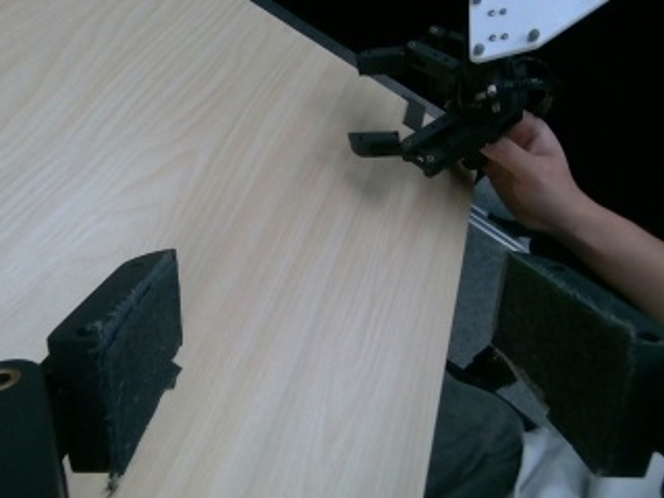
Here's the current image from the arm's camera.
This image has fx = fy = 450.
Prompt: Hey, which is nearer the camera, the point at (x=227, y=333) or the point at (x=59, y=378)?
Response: The point at (x=59, y=378).

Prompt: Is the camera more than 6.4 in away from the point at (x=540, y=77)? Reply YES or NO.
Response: YES.

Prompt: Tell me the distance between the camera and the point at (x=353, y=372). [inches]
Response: 11.9 in.

